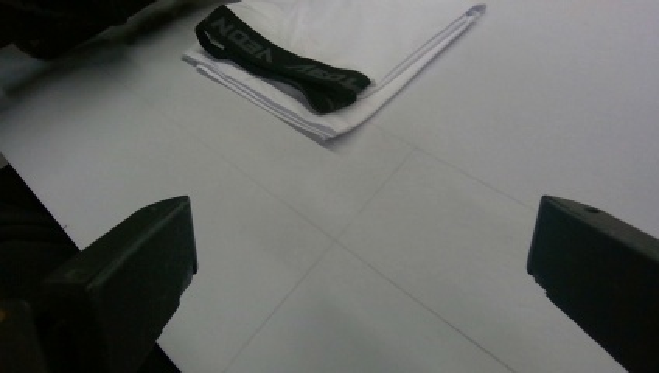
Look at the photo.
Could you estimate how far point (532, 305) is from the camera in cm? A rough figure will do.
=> 18
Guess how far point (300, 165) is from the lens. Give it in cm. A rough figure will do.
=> 24
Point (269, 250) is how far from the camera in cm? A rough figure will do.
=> 21
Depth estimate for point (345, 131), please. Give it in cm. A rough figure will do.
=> 25
